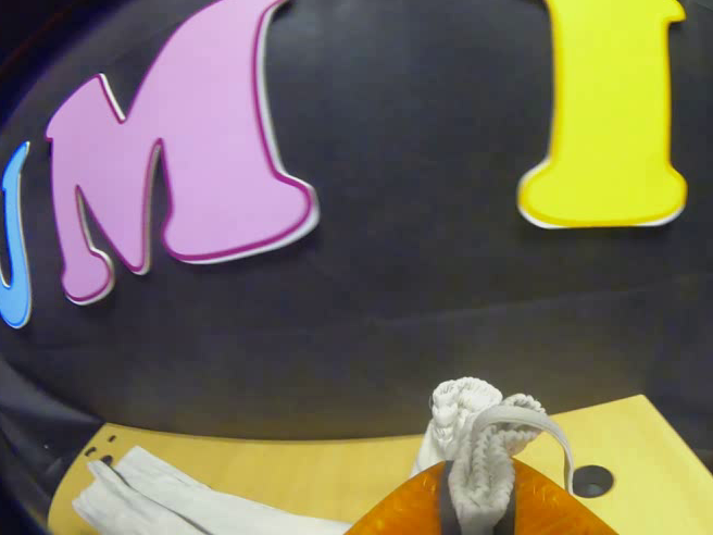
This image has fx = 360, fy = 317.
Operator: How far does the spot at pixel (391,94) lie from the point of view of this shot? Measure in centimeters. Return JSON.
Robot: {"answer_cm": 23.8}
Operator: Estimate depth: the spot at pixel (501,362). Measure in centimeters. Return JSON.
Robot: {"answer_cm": 30.5}
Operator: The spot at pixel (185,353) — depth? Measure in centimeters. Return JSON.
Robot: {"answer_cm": 35.7}
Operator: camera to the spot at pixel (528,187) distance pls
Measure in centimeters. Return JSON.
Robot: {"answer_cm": 23.7}
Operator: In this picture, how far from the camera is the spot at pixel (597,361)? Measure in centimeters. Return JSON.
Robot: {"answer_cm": 28.7}
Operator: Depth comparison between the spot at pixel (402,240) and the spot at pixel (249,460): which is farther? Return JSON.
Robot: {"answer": "spot at pixel (249,460)"}
